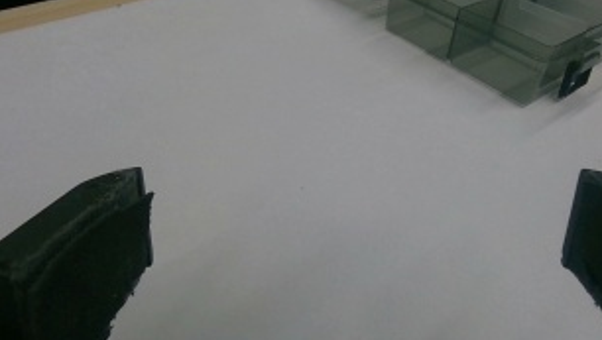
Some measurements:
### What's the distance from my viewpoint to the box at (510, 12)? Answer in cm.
~28.4 cm.

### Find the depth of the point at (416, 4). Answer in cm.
~29.6 cm.

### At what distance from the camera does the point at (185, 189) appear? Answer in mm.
~214 mm.

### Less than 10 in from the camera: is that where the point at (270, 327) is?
Yes.

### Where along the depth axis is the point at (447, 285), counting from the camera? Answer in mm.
~177 mm.

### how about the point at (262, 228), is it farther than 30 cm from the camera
No.

